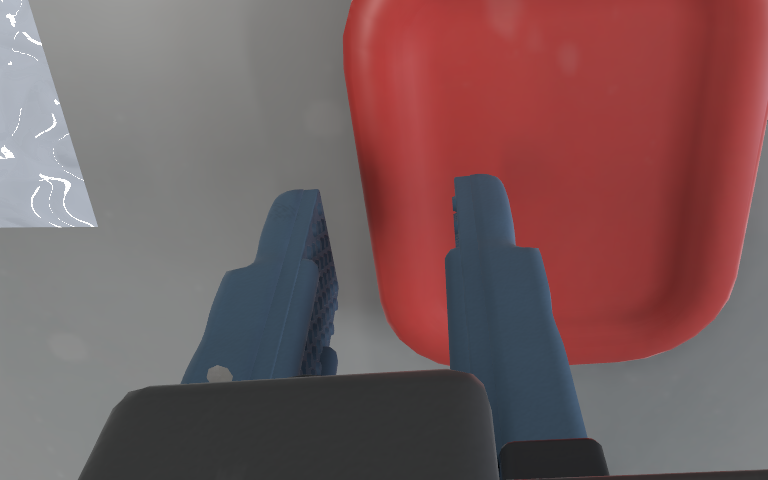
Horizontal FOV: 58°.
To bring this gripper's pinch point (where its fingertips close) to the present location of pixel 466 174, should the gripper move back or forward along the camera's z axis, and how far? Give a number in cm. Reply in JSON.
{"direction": "forward", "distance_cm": 2.2}

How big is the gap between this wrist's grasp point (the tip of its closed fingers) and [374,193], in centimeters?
2.5

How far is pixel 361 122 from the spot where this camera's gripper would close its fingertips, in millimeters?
31

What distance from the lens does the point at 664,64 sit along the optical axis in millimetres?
162

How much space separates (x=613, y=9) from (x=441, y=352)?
0.11 meters

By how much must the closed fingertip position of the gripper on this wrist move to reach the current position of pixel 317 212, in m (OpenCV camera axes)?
(-0.016, -0.005, -0.010)

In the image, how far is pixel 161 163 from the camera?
8.20 inches

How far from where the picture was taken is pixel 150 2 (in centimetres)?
18.2

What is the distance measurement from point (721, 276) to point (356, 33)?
0.12m

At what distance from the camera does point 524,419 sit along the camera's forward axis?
0.09 m

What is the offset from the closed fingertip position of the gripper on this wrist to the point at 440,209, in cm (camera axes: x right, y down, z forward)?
(1.3, -0.7, 2.8)

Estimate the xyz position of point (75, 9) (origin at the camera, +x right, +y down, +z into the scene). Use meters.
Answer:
(-0.082, -0.061, 0.184)

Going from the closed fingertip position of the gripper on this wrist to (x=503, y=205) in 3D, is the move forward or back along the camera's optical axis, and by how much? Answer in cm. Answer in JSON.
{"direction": "back", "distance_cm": 2.2}

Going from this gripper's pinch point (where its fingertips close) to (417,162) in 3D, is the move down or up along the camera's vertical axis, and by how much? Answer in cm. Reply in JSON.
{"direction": "up", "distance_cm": 1.9}

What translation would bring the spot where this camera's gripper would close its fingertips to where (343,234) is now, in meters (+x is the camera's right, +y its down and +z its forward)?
(-0.015, -0.001, 0.061)

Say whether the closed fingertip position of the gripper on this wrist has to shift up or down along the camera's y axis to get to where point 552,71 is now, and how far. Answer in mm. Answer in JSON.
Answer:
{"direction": "up", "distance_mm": 39}

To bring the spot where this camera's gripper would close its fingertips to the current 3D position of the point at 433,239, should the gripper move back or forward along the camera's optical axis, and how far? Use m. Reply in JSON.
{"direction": "forward", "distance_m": 0.034}

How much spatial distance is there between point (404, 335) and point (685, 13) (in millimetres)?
112

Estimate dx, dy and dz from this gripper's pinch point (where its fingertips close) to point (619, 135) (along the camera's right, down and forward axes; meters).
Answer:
(0.056, -0.025, 0.014)

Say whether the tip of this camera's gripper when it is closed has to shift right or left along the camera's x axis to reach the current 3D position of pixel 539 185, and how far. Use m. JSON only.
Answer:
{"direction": "right", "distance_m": 0.039}
